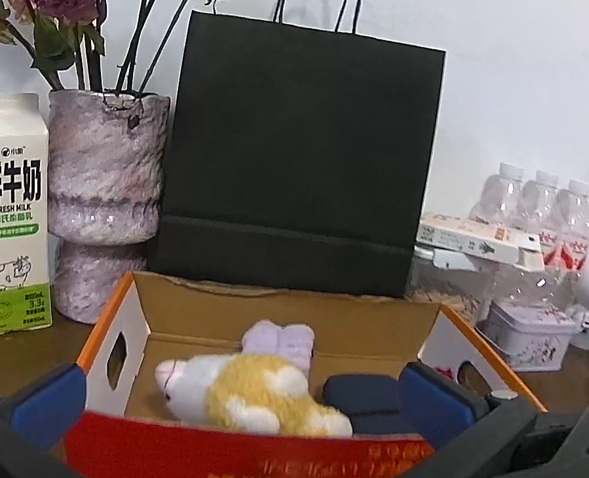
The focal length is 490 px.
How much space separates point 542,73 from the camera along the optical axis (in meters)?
0.566

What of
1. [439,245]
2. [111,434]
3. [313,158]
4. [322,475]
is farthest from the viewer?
[439,245]

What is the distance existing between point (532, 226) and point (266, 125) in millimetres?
382

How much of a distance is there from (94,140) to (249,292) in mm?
204

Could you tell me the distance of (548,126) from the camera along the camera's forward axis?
0.587m

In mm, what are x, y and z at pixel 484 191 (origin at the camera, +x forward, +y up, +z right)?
(600, 61, 247)

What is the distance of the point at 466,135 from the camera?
1.902 feet

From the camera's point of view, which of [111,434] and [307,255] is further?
[307,255]

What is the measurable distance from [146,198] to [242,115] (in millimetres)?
121

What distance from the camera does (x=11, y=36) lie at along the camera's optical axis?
14.14 inches

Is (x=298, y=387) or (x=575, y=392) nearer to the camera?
(x=298, y=387)

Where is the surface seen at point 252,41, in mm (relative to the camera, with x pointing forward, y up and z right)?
(427, 183, -36)

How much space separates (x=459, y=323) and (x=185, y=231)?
281 millimetres

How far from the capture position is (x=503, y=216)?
1.932ft

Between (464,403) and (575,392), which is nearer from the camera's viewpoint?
(464,403)

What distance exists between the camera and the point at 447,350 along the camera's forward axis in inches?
18.25

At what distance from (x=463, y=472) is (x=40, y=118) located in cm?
44.8

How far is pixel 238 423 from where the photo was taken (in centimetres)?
25.3

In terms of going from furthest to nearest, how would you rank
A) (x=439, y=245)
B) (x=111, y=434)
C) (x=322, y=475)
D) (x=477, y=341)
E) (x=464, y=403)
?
(x=439, y=245) > (x=477, y=341) > (x=322, y=475) > (x=111, y=434) > (x=464, y=403)

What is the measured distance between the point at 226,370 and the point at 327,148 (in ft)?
0.817

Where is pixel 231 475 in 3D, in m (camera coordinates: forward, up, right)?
(0.258, -0.137, -0.034)

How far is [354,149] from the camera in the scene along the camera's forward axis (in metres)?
0.454

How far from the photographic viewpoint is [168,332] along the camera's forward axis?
0.465 meters
